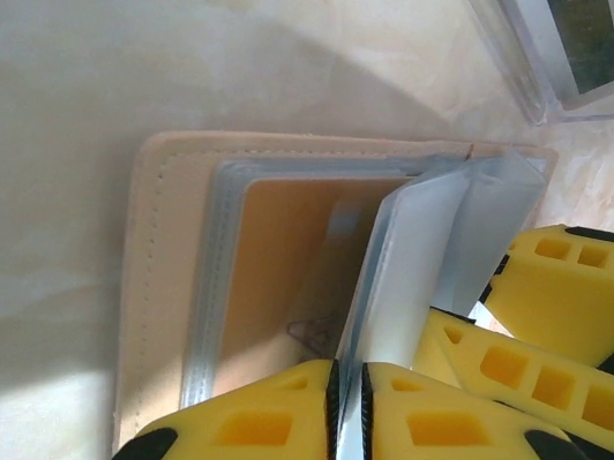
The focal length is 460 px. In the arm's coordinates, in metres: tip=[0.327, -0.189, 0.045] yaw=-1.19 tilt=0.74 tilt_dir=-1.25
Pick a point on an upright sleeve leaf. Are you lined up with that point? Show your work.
Upright sleeve leaf: pixel (390, 271)
Where the gripper would land if lowered straight down: (350, 381)
Gap right in the picture: about 0.014 m
Gap up in the picture: about 0.020 m
Picture right, in the arm's axes = (cos(yaw), sin(yaw)) = (cos(-1.19), sin(-1.19)) = (0.372, -0.928)
Picture up, in the arm's axes = (-sin(yaw), cos(yaw)) = (0.928, 0.372)
Move = gap right * picture right + gap up * picture up = 0.014 * (0.372, -0.928) + 0.020 * (0.928, 0.372) = (0.024, -0.006) m
New position = tip + move = (0.327, -0.189) + (0.024, -0.006) = (0.351, -0.195) m
Distance to move = sqrt(0.024^2 + (-0.006)^2) = 0.025 m
Lined up (within 0.02 m)? 0.025 >= 0.02, so no
